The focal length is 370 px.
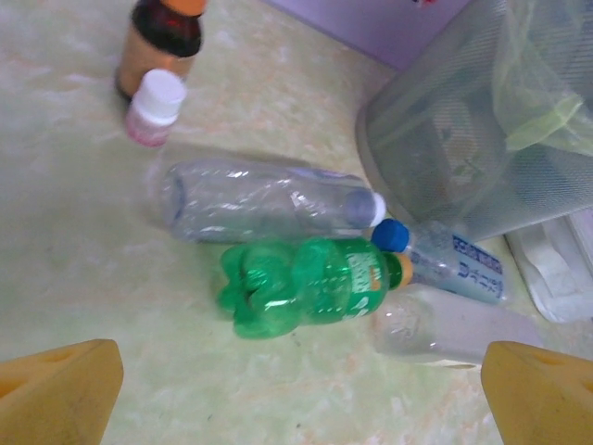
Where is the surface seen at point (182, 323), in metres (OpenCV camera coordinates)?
(-0.070, 0.062, 0.223)

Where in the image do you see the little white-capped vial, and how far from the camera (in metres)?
(153,107), 0.221 metres

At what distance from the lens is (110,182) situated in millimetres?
231

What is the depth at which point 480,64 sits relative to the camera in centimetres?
29.1

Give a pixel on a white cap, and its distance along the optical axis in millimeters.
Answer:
(379,209), 307 millimeters

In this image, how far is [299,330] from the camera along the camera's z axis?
26.8cm

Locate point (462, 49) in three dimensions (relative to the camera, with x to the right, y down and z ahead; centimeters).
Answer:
(14.2, -14.7, 30.7)

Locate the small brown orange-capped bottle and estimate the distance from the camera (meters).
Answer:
(162, 37), 0.214 meters

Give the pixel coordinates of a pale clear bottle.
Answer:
(454, 324)

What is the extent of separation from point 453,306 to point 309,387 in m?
0.13

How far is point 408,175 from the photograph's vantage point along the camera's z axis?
1.180 feet

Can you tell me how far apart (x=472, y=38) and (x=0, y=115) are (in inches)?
13.49

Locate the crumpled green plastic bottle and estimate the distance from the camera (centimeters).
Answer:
[306,287], 21.6 centimeters

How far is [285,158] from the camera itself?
1.086ft

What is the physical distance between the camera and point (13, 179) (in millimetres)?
200

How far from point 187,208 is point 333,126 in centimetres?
23.2

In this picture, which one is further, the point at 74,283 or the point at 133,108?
the point at 133,108

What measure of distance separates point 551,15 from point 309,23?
316 mm

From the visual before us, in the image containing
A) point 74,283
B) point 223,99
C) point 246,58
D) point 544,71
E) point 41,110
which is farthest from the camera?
point 246,58

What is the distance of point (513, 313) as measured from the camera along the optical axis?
1.145 feet

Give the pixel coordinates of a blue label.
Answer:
(445, 260)

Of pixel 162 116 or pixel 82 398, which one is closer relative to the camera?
pixel 82 398

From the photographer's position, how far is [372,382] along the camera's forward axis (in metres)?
0.29
